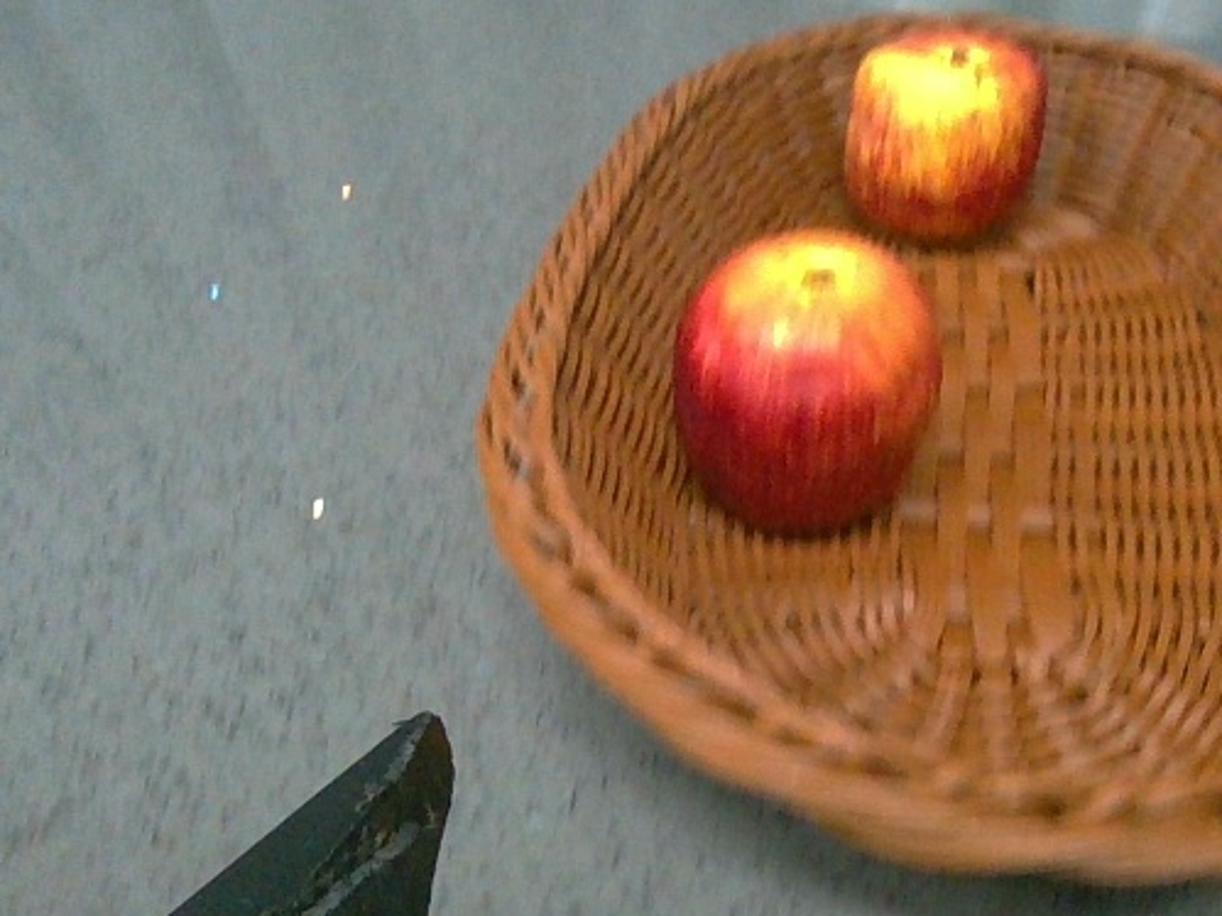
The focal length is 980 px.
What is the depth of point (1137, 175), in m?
0.36
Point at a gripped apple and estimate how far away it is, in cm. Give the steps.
Location: (806, 351)
Edges: (808, 231), (808, 532)
Apparent size = 532 - 231 = 301 px
Actual size: about 7.6 cm
Depth = focal length * actual size / apparent size = 980 * 7.6 / 301 = 24.7 cm
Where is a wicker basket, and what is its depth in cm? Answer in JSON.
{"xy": [1220, 491], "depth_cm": 27.7}
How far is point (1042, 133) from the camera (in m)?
0.34
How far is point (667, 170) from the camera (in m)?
0.32
